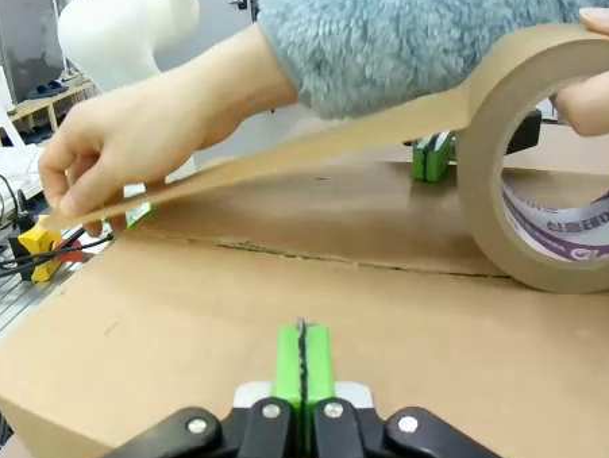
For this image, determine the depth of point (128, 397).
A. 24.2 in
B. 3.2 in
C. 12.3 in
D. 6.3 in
D
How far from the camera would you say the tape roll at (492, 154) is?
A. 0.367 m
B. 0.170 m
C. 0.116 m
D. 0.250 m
B
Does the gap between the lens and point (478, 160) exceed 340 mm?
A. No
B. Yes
A
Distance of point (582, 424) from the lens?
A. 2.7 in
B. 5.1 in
B
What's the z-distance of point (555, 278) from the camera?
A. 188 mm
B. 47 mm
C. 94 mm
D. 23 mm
A
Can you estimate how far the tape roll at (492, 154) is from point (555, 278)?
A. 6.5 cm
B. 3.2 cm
A
